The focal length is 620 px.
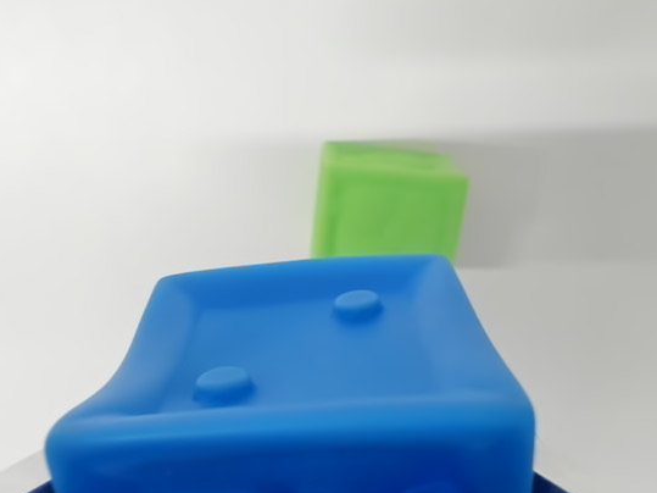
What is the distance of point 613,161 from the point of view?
277mm

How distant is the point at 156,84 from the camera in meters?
0.26

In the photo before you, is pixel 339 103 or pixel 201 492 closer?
pixel 201 492

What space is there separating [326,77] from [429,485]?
0.21m

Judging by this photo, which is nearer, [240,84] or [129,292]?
[240,84]

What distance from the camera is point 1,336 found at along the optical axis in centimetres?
29.5

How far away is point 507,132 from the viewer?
272 millimetres

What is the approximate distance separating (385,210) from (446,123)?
0.214ft

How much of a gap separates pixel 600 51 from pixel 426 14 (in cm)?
7.5

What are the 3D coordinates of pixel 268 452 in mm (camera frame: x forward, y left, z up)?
(73, 7, -24)

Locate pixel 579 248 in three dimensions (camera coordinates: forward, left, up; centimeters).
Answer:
(28.8, -11.6, -0.1)

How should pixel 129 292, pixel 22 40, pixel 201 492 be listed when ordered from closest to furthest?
pixel 201 492 → pixel 22 40 → pixel 129 292

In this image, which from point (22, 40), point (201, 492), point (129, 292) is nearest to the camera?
point (201, 492)

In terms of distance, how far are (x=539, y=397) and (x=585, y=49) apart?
0.16 m

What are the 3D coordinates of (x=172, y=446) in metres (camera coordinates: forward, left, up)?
(0.073, 0.018, -0.023)

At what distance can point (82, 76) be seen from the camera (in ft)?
0.86

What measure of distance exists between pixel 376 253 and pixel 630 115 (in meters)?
0.13

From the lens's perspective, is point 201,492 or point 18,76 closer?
point 201,492

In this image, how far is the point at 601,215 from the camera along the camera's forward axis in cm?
28.4

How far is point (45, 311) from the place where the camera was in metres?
0.29

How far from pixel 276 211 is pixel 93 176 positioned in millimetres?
82

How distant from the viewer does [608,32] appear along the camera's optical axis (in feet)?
0.86

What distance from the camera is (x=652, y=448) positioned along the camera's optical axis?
319mm
